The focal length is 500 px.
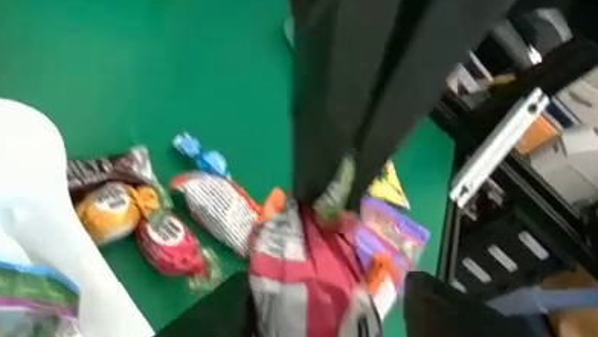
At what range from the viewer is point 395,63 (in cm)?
9.1

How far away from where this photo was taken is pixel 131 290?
256 mm

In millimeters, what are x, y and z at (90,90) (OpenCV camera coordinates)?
(-135, -50, 316)

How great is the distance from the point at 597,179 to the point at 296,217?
361.8 centimetres

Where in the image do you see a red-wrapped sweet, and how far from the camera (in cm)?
(311, 316), 8.8 cm

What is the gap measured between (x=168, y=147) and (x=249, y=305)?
256mm

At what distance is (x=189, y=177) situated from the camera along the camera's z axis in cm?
29.9

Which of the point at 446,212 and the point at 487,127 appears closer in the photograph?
the point at 446,212

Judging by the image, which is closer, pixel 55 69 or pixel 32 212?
pixel 32 212

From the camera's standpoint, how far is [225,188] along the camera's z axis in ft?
0.99

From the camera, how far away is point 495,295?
72.1 centimetres

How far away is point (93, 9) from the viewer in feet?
1.17

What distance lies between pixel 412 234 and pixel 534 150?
326.6 centimetres

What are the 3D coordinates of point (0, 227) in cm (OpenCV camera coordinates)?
(-14.1, 2.8, 22.3)

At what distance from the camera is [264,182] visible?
1.210 ft

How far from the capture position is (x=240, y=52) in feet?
1.45

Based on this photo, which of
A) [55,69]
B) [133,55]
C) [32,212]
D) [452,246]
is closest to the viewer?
[32,212]

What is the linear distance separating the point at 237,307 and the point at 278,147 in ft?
1.06
